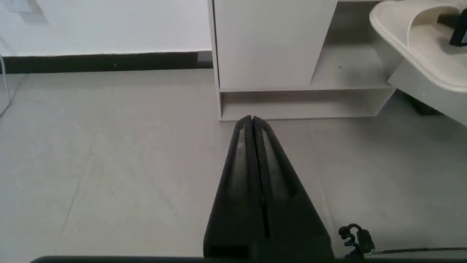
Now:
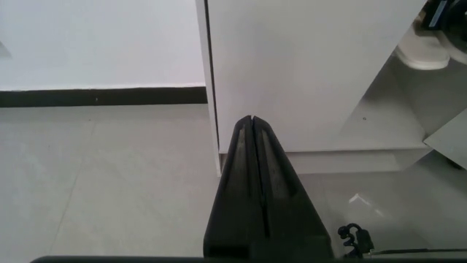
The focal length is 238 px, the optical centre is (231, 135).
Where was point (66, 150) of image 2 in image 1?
[92, 103]
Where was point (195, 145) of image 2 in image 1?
[200, 98]
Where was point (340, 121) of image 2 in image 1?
[314, 57]
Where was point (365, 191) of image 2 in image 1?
[344, 131]
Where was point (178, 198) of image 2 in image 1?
[187, 136]
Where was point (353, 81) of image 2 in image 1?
[319, 16]
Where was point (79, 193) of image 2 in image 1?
[104, 134]
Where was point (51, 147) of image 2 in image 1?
[79, 102]
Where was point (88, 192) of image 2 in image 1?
[112, 133]
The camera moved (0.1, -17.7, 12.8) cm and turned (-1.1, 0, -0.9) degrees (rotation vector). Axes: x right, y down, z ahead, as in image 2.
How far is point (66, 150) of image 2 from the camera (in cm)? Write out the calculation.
In image 1: (92, 103)
Lens distortion: small
With the camera's turn undone = (92, 103) rotated by (1.1, 0, 0.9) degrees = (92, 96)
Shift in y = 96 - 150 = -54 px
Pixels from centre = 96 - 135 = -39 px
Depth = (focal length * move down - pixels from centre * move ahead) / shift = (238 * (-17.7) - (-39) * 12.8) / (-54) = (-4212.6 - (-499.2)) / (-54) = -3713.4 / (-54) = 68.8 cm
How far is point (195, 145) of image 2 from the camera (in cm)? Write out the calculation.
In image 1: (200, 98)
Lens distortion: small
With the camera's turn undone = (200, 98) rotated by (1.1, 0, 0.9) degrees = (201, 93)
Shift in y = 93 - 145 = -52 px
Pixels from centre = 93 - 135 = -42 px
Depth = (focal length * move down - pixels from centre * move ahead) / shift = (238 * (-17.7) - (-42) * 12.8) / (-52) = (-4212.6 - (-537.6)) / (-52) = -3675 / (-52) = 70.7 cm
